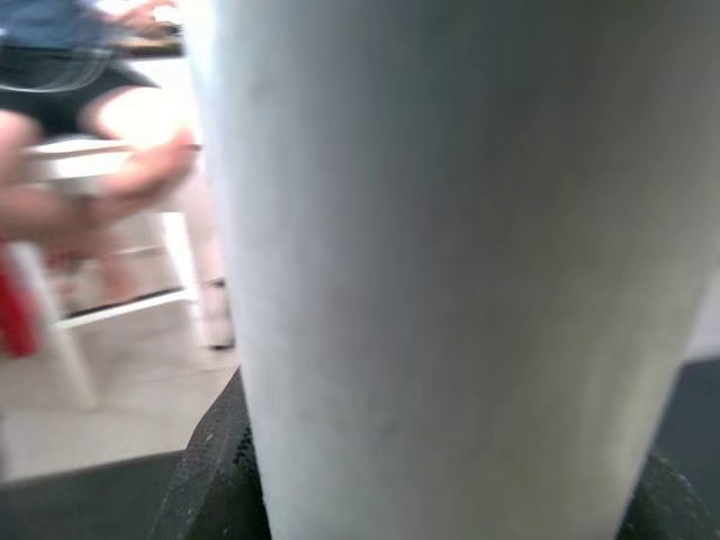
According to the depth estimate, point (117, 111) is 88.7 centimeters from the camera.
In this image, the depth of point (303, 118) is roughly 4.4 centimeters.
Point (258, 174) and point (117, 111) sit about 100.1 centimeters from each other.
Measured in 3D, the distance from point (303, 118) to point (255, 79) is 0.6 centimeters.
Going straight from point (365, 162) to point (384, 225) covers 0.6 centimeters.
